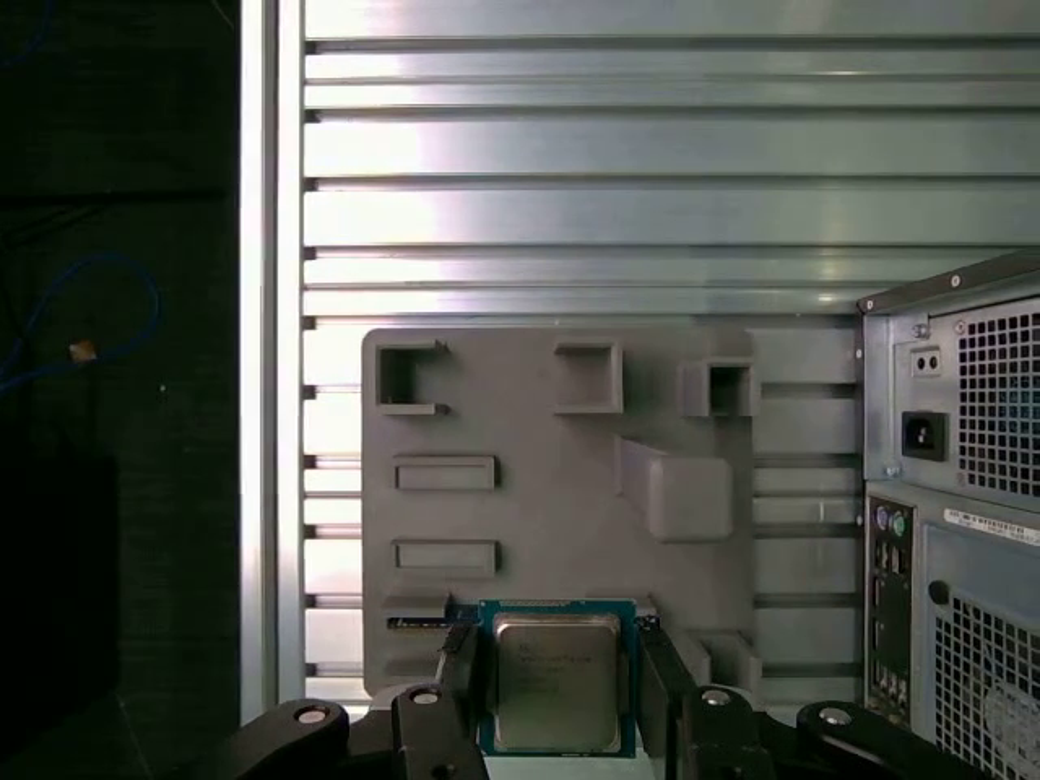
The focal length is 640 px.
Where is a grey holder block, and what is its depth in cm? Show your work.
Pixel: (680, 494)
Edge pixels: (673, 454), (673, 541)
Size in pixels = 541 - 454 = 87 px
True size ~ 3.0 cm
Distance from the camera = focal length * true size / size in pixels = 640 * 3.0 / 87 = 22.1 cm
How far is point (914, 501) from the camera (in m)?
0.310
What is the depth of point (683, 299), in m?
0.366
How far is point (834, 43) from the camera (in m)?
0.366
